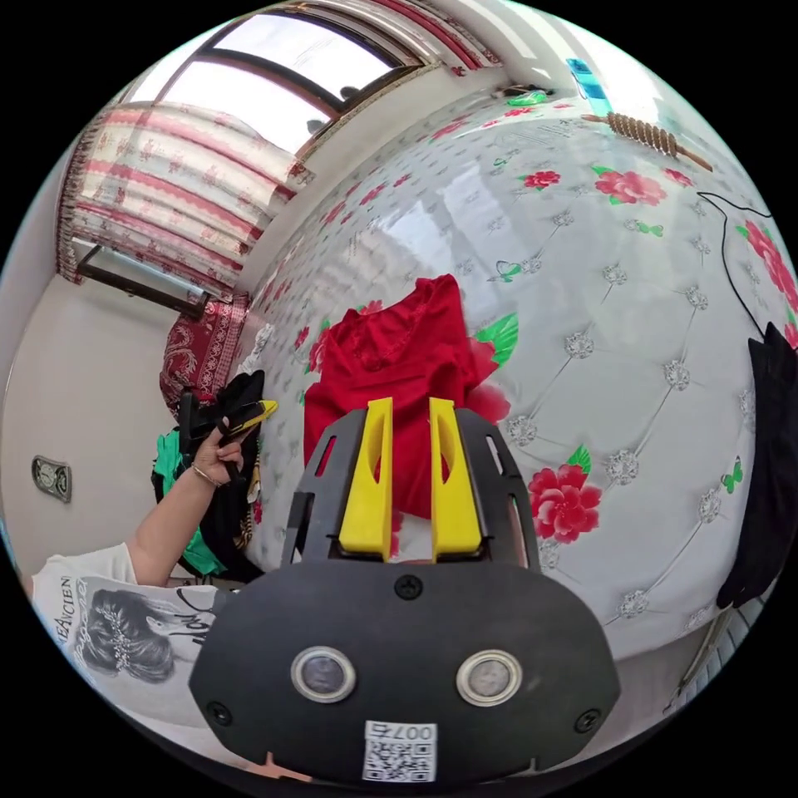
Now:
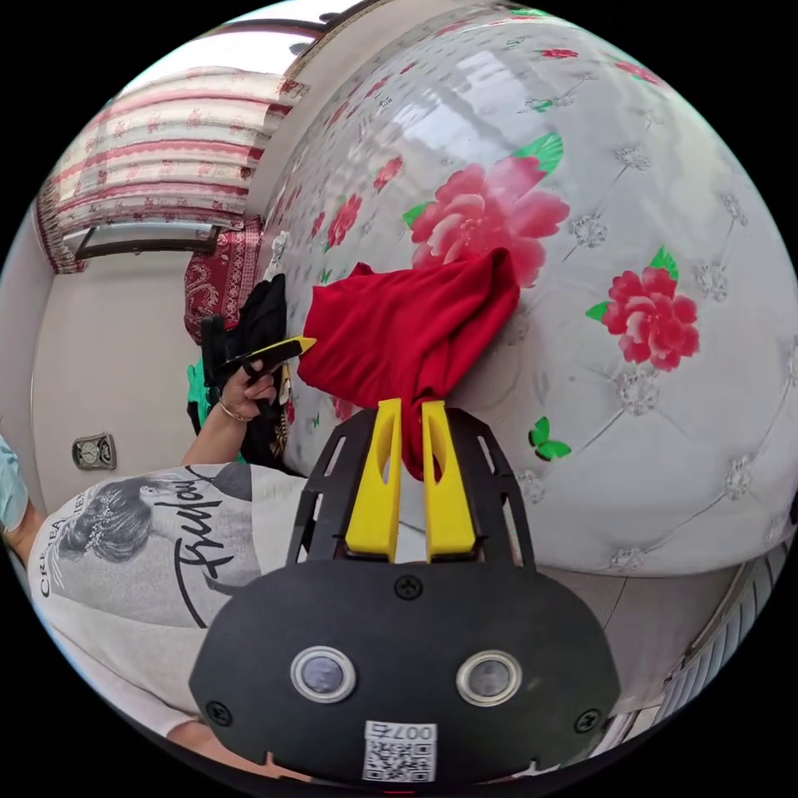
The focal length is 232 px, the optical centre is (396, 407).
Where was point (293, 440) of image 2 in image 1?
[259, 540]
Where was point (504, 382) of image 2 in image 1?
hidden
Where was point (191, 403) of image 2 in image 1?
[157, 474]
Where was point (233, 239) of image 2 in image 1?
[220, 311]
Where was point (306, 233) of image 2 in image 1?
[289, 340]
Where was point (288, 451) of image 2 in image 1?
[253, 548]
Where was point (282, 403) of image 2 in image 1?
[249, 501]
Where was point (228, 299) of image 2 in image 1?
[205, 371]
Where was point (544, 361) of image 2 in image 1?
hidden
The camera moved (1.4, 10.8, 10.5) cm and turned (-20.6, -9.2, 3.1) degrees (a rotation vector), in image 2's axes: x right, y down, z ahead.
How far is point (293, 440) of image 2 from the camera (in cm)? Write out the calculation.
Match in image 1: (259, 540)
Lens distortion: too large to triangulate
Estimated depth ≈ 80.6 cm
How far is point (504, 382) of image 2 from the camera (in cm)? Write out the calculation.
Match in image 1: hidden, so can't triangulate
Estimated depth ≈ 25.0 cm
